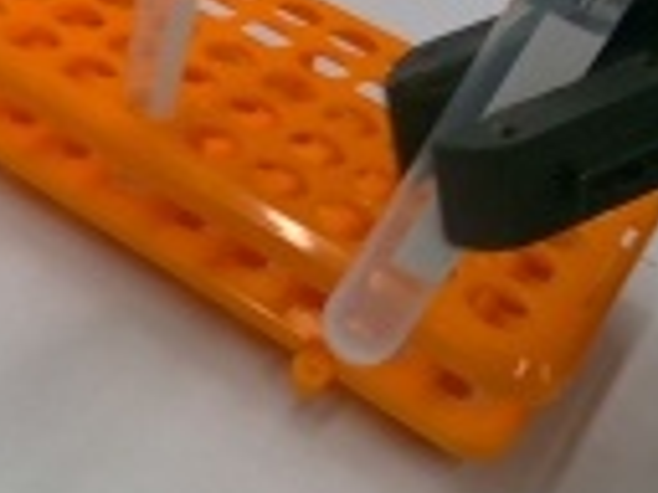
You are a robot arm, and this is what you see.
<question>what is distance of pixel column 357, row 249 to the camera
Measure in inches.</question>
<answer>about 11.6 in</answer>
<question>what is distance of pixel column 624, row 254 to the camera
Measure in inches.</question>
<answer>about 13.2 in</answer>
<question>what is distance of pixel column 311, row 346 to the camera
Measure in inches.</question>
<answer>about 12.1 in</answer>
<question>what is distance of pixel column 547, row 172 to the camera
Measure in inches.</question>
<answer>about 7.2 in</answer>
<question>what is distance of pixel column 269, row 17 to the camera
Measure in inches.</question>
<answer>about 15.0 in</answer>
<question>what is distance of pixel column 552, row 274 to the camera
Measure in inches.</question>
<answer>about 12.4 in</answer>
